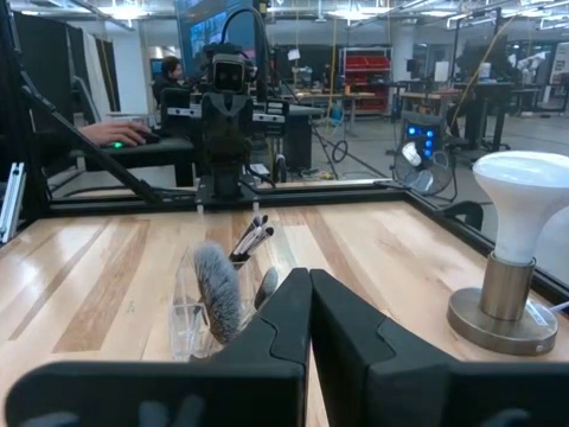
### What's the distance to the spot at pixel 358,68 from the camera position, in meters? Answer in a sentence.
The distance between the lens and the spot at pixel 358,68 is 4.603 meters.

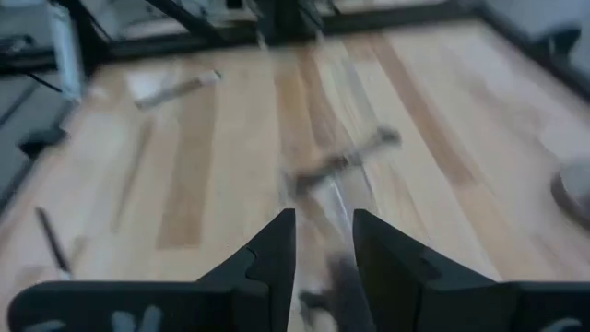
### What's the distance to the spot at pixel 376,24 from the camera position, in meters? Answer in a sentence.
The distance between the lens and the spot at pixel 376,24 is 0.556 meters.

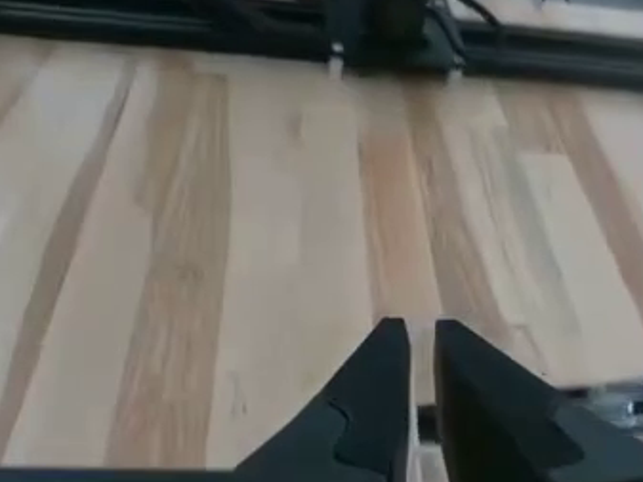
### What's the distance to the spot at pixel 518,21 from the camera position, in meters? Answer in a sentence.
The distance between the lens and the spot at pixel 518,21 is 0.618 meters.

